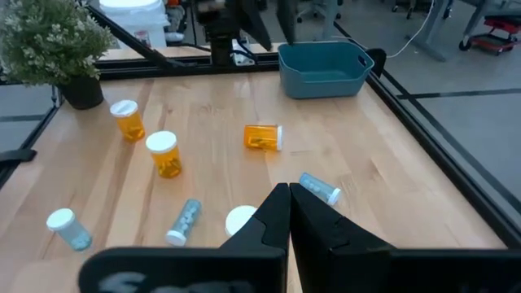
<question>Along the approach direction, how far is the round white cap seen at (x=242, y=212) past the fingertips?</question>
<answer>around 16.9 cm</answer>
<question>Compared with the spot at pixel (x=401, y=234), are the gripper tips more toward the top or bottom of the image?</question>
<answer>top</answer>
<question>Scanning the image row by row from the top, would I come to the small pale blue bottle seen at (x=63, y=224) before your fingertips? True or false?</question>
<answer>false</answer>
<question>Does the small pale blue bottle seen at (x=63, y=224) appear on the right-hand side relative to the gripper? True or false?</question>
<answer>false</answer>
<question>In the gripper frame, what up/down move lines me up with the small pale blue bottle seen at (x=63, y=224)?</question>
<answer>down by 13.2 cm</answer>
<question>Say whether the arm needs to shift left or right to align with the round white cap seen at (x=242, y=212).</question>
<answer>left</answer>
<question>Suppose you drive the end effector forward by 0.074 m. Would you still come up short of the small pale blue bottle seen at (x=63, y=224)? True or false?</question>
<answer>true</answer>
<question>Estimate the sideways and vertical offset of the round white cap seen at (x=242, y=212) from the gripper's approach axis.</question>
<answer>left by 3.3 cm; down by 12.5 cm</answer>
